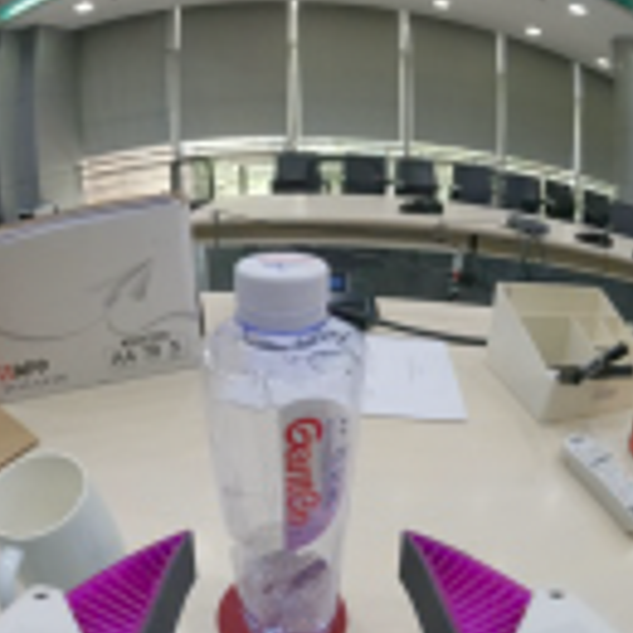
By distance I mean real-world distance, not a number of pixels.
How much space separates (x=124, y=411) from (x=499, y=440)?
0.43 meters

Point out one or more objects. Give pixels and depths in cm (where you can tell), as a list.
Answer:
- white cup (41, 508): 24.3 cm
- small tray (562, 348): 53.5 cm
- clear water bottle (284, 455)
- white box (75, 299): 45.4 cm
- pale bench (435, 489): 35.7 cm

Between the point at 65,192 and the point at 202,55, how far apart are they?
7.350ft

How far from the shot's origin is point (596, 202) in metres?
5.20

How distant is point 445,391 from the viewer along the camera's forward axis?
0.51 meters

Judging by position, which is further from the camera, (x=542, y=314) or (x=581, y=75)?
(x=581, y=75)

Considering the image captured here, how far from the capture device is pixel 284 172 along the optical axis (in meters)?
4.52

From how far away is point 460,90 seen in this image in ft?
15.36

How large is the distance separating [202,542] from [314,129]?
5100 mm

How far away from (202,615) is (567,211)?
6361 mm

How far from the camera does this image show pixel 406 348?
0.62 meters

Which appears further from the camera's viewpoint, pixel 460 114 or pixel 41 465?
pixel 460 114

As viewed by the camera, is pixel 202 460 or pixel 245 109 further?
pixel 245 109

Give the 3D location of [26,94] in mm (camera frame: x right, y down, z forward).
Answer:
(-2931, -2481, 3161)

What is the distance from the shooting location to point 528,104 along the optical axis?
15.636ft

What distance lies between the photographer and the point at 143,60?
161.11 inches

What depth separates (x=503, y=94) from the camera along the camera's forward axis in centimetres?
470.3

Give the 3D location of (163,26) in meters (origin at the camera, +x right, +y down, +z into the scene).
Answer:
(-1.748, -3.590, 3.941)
